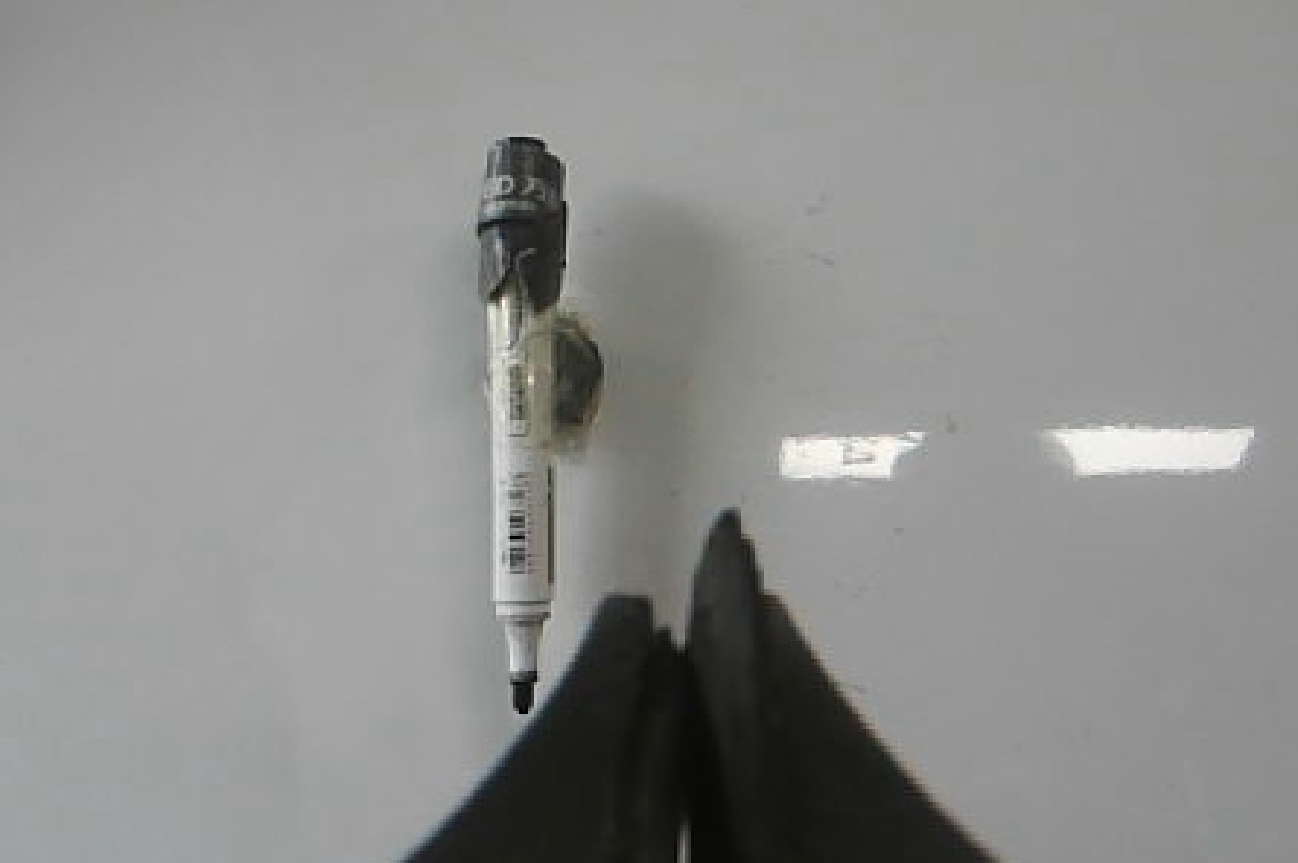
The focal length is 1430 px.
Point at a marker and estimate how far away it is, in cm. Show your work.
Position in the image: (523, 418)
Edge pixels: (520, 138), (520, 709)
Span in the image = 709 - 138 = 571 px
Physical span ≈ 13.5 cm
Distance = focal length · physical span / span in the image = 1430 · 13.5 / 571 = 33.8 cm
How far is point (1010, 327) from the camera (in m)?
0.37
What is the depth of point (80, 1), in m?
0.38
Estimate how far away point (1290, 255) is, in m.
0.37
